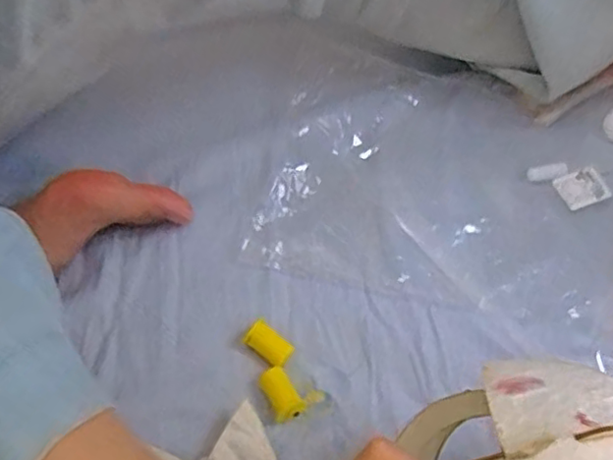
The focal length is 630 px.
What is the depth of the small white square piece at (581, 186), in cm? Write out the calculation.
Opposite edges: (560, 197), (604, 180)
Real size ≈ 3.7 cm
Size in pixels = √((604 - 560)² + (197 - 180)²) = 47 px
Distance from the camera = focal length · real size / size in pixels = 630 · 3.7 / 47 = 49.6 cm
